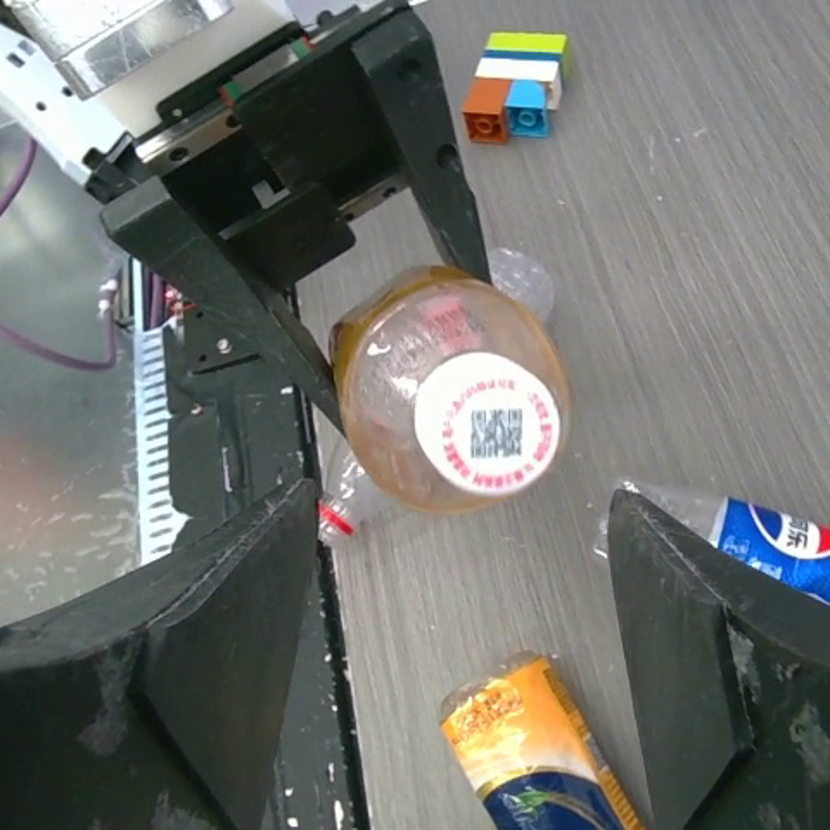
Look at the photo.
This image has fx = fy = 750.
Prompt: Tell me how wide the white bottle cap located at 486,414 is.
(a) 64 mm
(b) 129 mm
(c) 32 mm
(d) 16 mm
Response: c

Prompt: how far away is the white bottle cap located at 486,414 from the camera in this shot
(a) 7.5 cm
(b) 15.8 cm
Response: b

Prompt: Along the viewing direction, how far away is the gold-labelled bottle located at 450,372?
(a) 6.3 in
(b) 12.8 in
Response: a

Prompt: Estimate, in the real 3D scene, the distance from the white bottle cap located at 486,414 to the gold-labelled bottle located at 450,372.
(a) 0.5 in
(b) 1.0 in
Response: a

